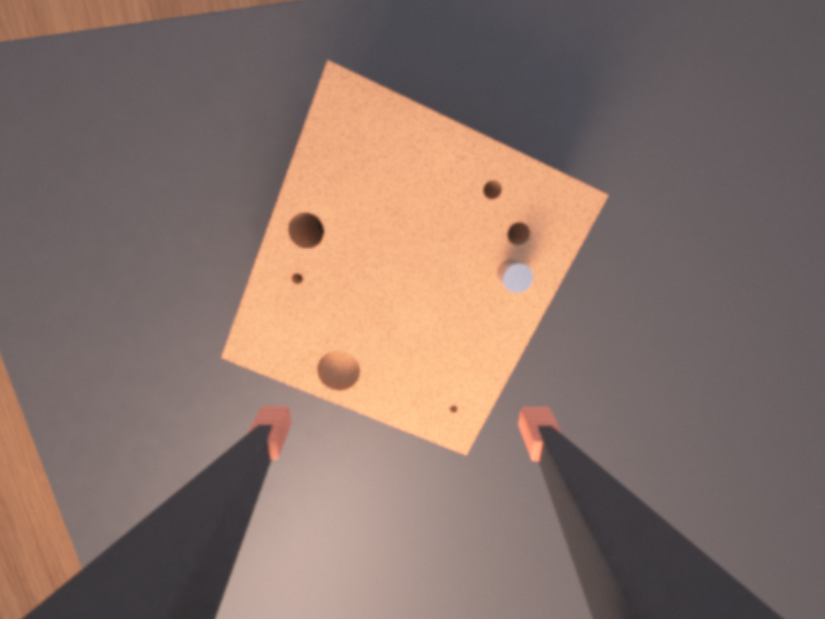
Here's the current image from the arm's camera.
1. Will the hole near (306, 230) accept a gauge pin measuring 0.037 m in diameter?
no
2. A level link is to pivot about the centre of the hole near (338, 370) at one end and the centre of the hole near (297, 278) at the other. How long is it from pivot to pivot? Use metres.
0.063 m
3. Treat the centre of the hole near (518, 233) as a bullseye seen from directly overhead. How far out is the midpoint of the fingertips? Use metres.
0.082 m
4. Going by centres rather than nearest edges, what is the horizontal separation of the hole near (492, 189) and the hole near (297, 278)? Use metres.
0.124 m
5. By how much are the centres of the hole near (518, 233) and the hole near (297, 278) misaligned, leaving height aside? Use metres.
0.132 m
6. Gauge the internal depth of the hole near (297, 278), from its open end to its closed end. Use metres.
0.014 m
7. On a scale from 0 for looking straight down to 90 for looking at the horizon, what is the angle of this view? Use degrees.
16 deg
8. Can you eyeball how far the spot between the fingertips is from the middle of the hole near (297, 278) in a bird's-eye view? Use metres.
0.069 m
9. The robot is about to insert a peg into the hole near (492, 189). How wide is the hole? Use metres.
0.011 m
